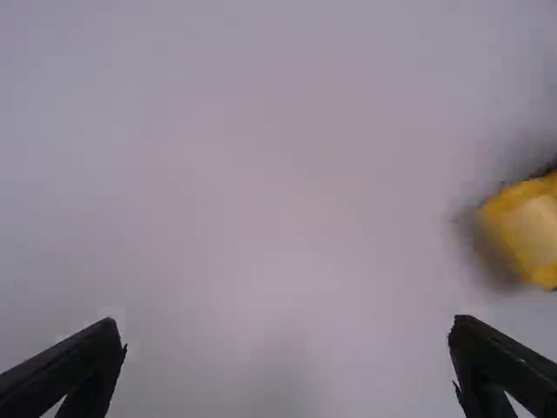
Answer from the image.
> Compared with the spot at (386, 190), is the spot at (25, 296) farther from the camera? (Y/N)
N
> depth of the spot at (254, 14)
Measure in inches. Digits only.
9.4
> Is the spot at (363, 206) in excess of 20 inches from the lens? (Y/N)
N
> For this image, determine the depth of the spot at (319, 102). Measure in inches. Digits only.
8.8
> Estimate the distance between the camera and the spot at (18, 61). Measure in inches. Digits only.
7.0
